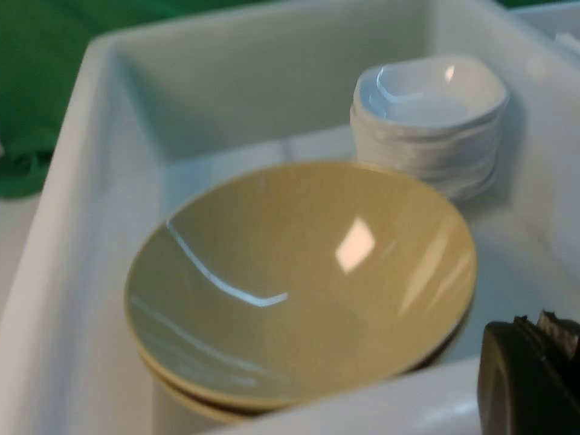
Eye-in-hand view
Please report the distance between the lens and pixel (523, 237).
Answer:
46.7 cm
From where the camera is, is pixel (405, 392) the more distant one compared to pixel (376, 352)?
Answer:
no
Give me the depth of pixel (443, 263).
Answer:
34.6 cm
How far is pixel (515, 155) beyond pixel (104, 394) as seen from the camera?
Answer:
15.8 cm
